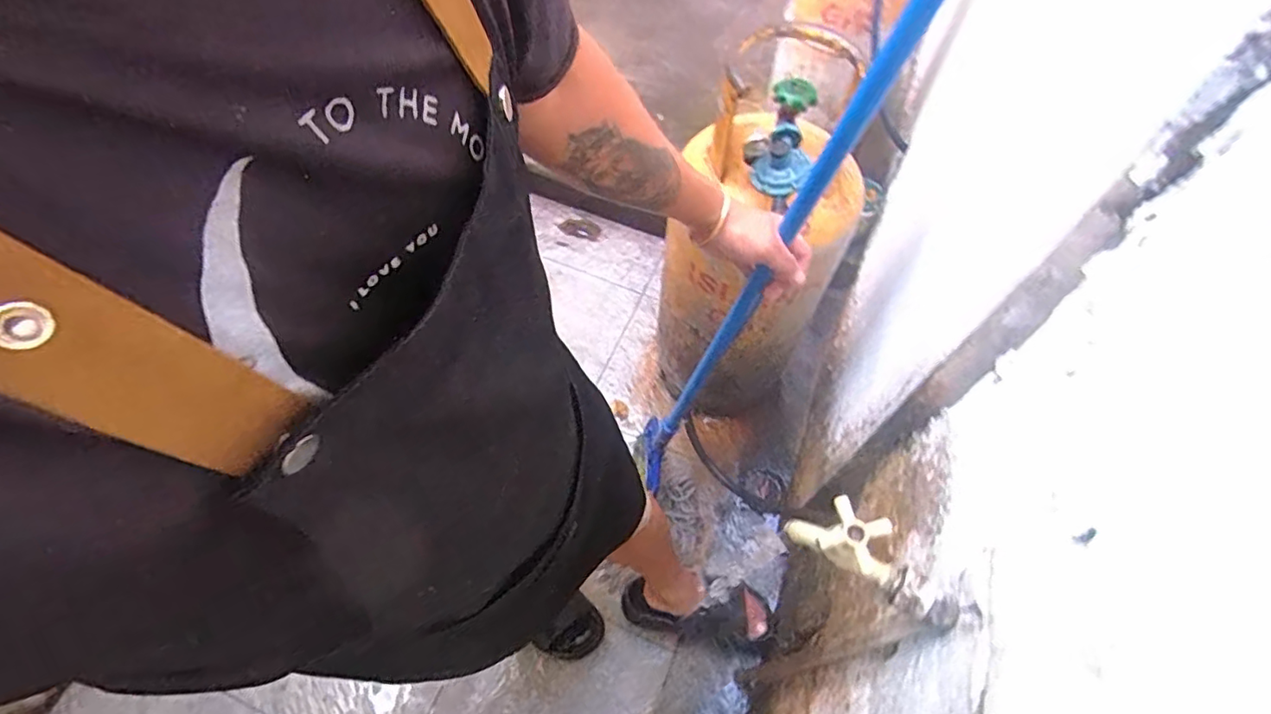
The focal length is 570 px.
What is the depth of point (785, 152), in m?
0.753
